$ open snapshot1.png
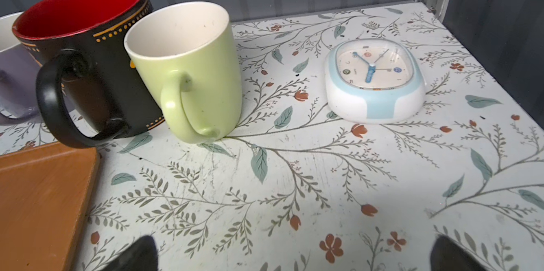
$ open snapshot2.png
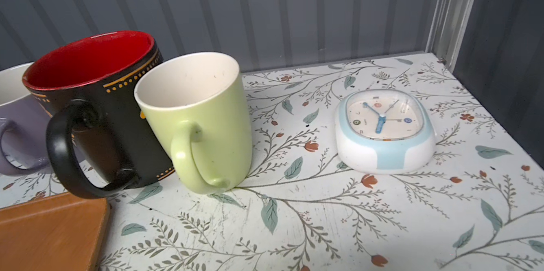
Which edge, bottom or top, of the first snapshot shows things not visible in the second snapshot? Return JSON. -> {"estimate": "bottom"}
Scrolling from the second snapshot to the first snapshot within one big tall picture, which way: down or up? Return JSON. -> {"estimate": "down"}
